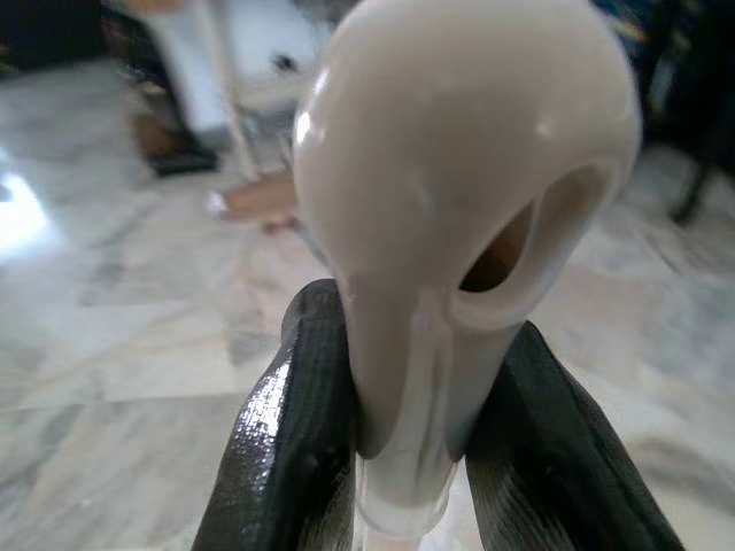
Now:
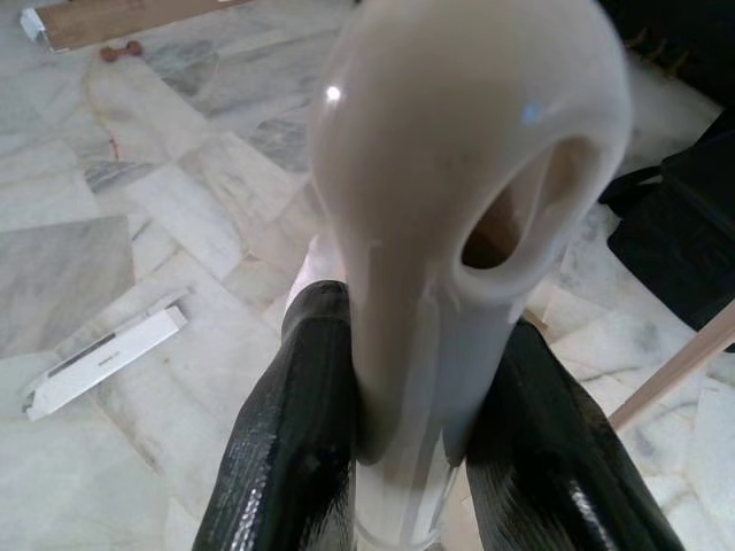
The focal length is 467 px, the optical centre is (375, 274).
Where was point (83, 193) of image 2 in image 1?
[223, 365]
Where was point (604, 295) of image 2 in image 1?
out of view
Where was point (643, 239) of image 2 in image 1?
out of view
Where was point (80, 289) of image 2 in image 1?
[201, 475]
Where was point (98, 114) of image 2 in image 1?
[251, 283]
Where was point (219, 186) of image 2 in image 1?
hidden
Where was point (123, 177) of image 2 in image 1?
[262, 351]
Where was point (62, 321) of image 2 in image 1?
[176, 513]
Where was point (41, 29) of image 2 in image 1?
[223, 208]
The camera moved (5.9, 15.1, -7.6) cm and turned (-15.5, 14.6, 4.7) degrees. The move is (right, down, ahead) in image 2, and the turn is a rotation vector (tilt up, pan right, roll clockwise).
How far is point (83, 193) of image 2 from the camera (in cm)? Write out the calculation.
Same point in image 1: (223, 365)
Lens distortion: small
With the camera's turn undone = (223, 365) rotated by (15.5, -14.6, -4.7) degrees = (85, 259)
Parallax in y = 259 - 193 = 66 px
Pixels from centre = 259 - 274 = -15 px
Depth = (focal length * move down - pixels from centre * move ahead) / parallax = (467 * 15.1 - (-15) * (-7.6)) / 66 = (7051.7 - 114) / 66 = 6937.7 / 66 = 105.1 cm
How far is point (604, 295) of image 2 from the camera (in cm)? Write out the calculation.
Same point in image 1: out of view, so can't triangulate
Estimated depth: about 100.2 cm
